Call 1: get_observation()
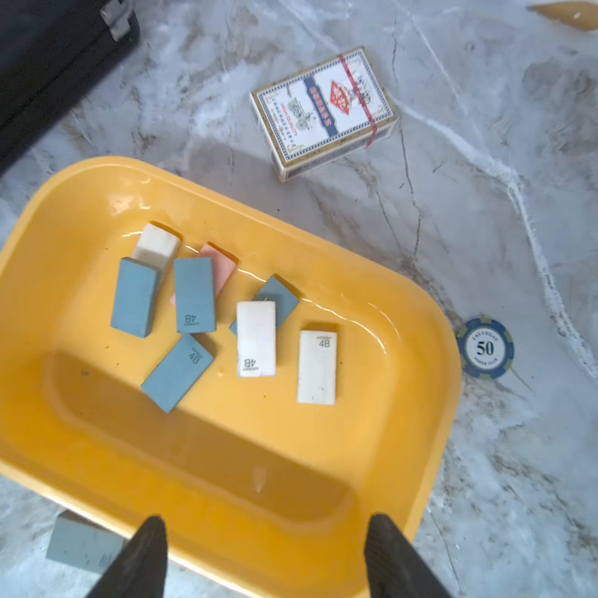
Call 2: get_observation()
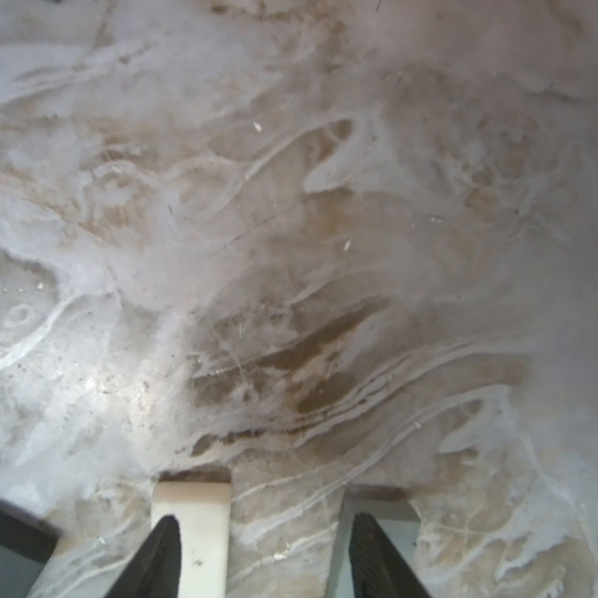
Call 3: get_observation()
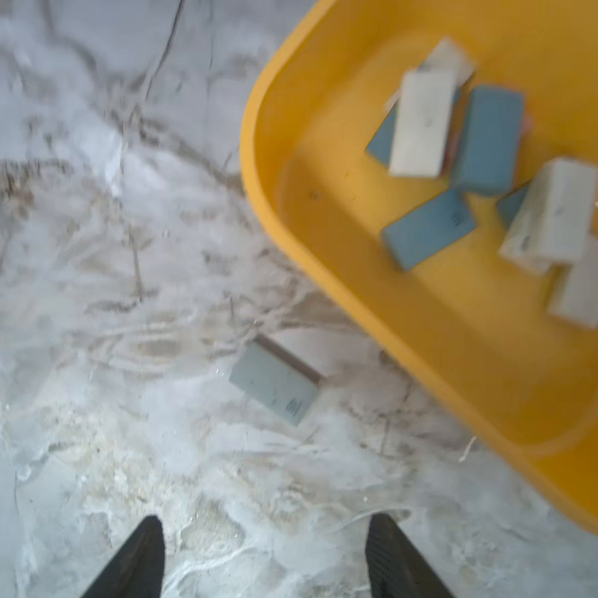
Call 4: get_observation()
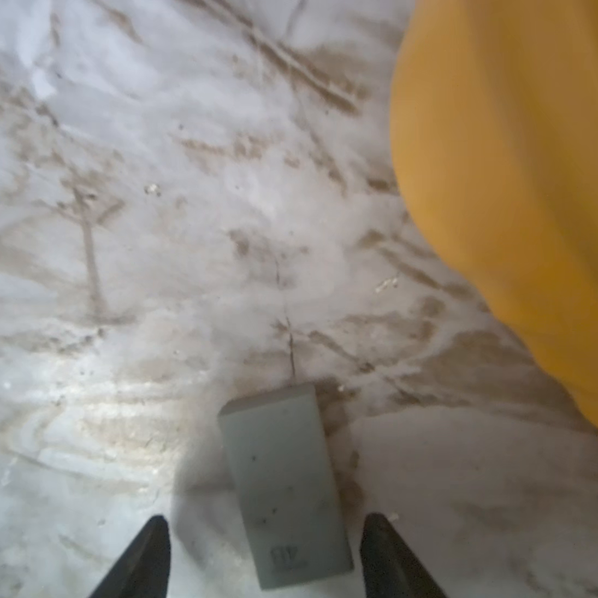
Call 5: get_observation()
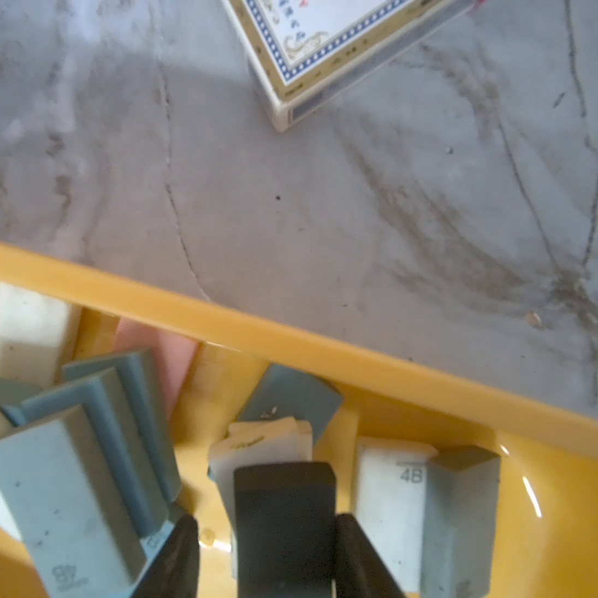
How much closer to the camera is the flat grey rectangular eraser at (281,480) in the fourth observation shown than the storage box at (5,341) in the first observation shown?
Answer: 117 mm
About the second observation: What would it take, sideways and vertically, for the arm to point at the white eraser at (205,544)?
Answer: Left 21 mm; down 24 mm
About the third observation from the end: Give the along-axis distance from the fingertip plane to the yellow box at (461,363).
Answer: 112 mm
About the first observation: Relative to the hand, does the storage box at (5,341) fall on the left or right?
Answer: Left
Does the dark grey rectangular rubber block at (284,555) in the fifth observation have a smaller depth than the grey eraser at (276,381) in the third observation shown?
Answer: Yes
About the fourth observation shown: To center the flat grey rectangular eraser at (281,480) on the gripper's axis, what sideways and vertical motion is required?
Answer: Right 3 mm; up 17 mm
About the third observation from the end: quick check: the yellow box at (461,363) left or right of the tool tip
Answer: Right
